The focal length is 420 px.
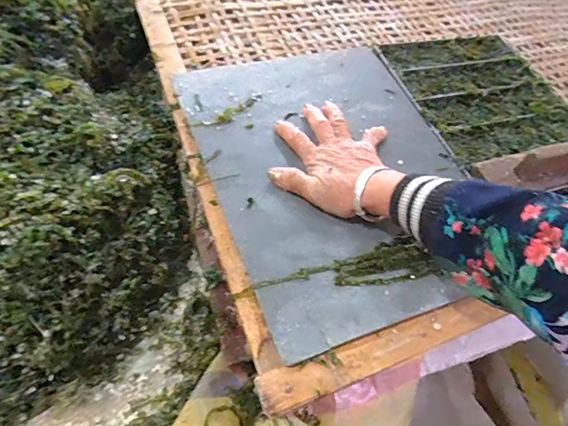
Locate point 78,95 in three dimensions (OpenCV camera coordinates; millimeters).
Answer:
(-235, -136, 503)

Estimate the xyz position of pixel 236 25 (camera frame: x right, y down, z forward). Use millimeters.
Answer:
(-70, -282, 639)

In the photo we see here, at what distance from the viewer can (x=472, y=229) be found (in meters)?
0.301

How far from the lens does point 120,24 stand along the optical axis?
0.638 m

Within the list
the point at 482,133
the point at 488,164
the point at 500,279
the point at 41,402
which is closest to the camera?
the point at 500,279

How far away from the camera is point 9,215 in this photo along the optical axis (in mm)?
407

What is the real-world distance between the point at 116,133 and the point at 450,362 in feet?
1.564

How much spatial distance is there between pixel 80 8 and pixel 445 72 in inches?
20.46

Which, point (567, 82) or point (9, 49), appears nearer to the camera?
point (9, 49)

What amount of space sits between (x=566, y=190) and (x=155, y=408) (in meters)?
0.520

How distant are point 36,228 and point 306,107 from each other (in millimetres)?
307

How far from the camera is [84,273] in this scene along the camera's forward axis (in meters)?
0.419

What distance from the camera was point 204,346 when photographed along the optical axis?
424 mm

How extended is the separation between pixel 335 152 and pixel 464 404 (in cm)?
78.9

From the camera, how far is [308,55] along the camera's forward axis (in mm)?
596

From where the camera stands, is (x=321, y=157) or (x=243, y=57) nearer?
(x=321, y=157)

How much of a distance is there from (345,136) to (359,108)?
3.32 inches

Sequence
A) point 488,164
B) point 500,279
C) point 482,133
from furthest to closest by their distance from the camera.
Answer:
point 482,133, point 488,164, point 500,279

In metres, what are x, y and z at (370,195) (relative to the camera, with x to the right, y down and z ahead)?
(0.081, -0.017, 0.389)

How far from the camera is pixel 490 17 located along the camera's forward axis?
770 millimetres

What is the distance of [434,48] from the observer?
64.0cm

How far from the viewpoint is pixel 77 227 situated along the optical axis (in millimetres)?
422

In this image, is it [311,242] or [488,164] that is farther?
[488,164]
